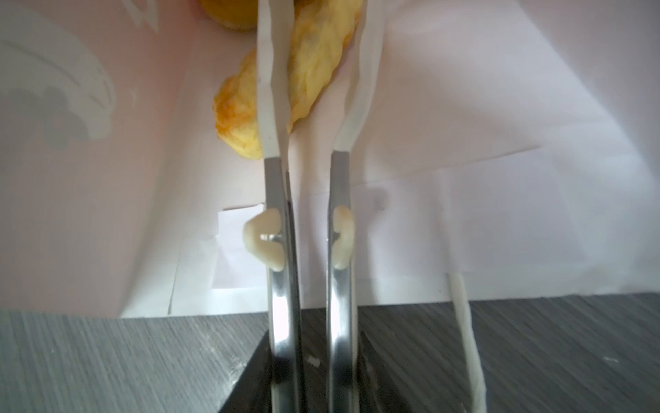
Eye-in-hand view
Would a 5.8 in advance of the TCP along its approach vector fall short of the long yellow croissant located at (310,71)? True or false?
false
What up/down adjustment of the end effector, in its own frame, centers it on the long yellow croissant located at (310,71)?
up 3.6 in
